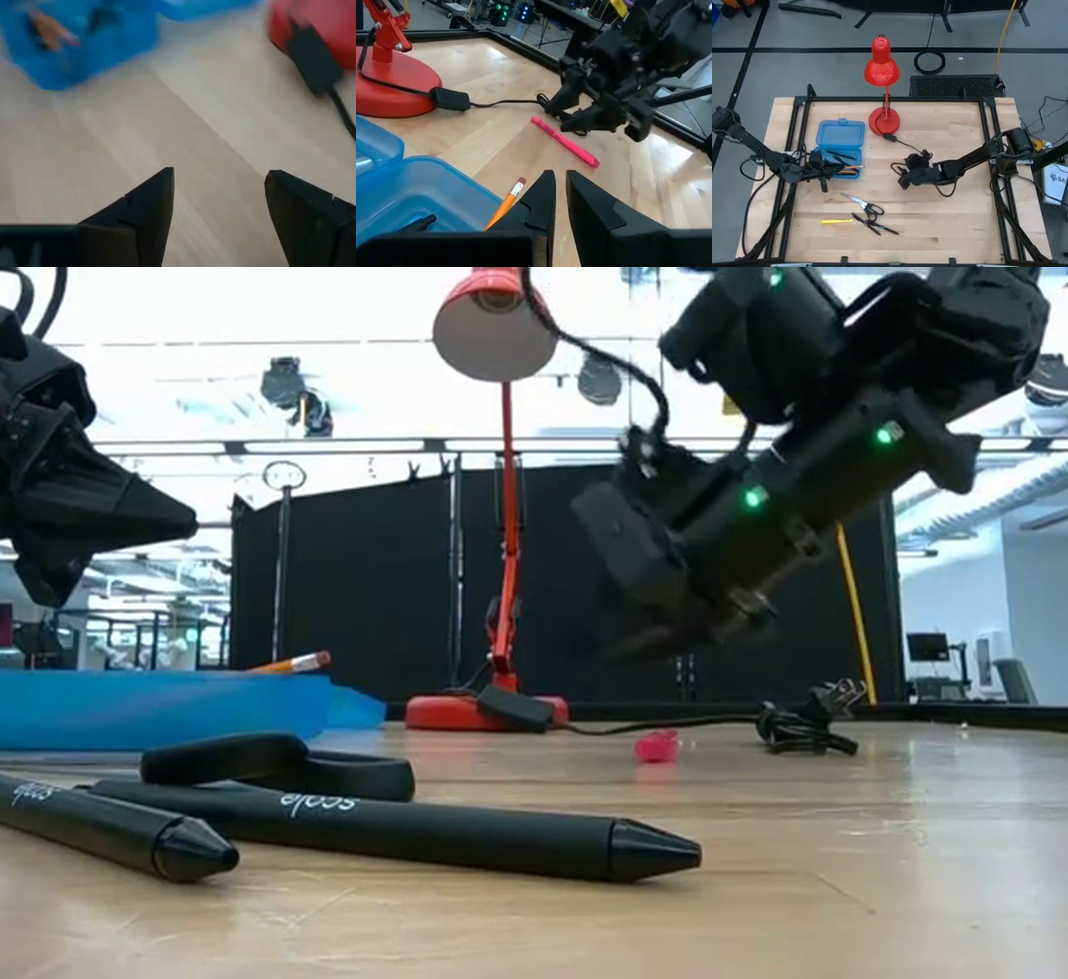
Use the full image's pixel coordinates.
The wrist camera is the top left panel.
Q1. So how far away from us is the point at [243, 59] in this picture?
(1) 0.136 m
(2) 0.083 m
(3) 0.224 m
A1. (3) 0.224 m

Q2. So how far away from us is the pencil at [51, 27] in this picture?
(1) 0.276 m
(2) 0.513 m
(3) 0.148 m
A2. (1) 0.276 m

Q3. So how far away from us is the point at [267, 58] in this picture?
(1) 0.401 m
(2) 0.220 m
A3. (2) 0.220 m

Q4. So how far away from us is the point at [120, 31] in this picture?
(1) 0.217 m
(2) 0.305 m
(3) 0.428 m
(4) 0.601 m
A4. (1) 0.217 m

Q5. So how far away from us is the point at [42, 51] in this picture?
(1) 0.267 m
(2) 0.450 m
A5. (1) 0.267 m

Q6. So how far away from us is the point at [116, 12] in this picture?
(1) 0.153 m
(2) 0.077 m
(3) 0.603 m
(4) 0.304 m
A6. (4) 0.304 m

